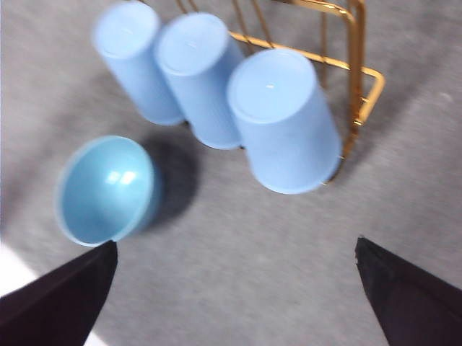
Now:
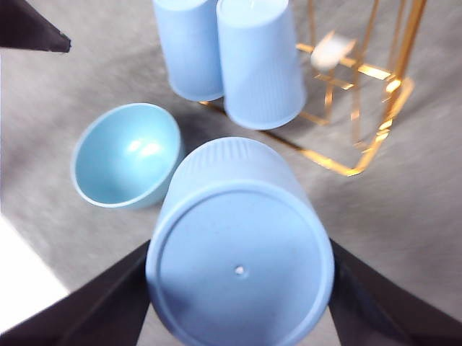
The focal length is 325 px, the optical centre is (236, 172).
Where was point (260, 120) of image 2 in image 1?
[225, 144]
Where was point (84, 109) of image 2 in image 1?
[67, 135]
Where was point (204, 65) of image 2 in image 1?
[162, 96]
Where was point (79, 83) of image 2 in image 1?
[59, 109]
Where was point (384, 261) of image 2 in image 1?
hidden
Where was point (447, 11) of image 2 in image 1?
out of view
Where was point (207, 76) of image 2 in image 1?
[168, 104]
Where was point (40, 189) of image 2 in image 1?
[39, 222]
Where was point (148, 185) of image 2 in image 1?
[133, 212]
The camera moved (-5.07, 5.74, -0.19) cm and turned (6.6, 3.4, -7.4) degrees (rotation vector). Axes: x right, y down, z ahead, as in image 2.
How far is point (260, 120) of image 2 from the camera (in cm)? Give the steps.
Match in image 1: (225, 144)
Lens distortion: small
Corrected for the turn = (225, 144) rotated by (-6.6, -3.4, 7.4) degrees = (207, 179)
Parallax in y = 179 − 120 = 59 px
Pixels from centre = 179 − 172 = 7 px
Depth = (focal length × move down − pixels from centre × move ahead) / parallax = (325 × 5.74 − 7 × (-0.19)) / 59 = (1865.5 − (-1.33)) / 59 = 1866.83 / 59 = 31.6 cm
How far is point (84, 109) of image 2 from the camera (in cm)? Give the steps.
Match in image 1: (67, 135)
Lens distortion: small
Corrected for the turn = (67, 135) rotated by (-6.6, -3.4, 7.4) degrees = (48, 149)
Parallax in y = 149 − 109 = 40 px
Pixels from centre = 149 − 172 = -23 px
Depth = (focal length × move down − pixels from centre × move ahead) / parallax = (325 × 5.74 − (-23) × (-0.19)) / 40 = (1865.5 − 4.37) / 40 = 1861.13 / 40 = 46.5 cm
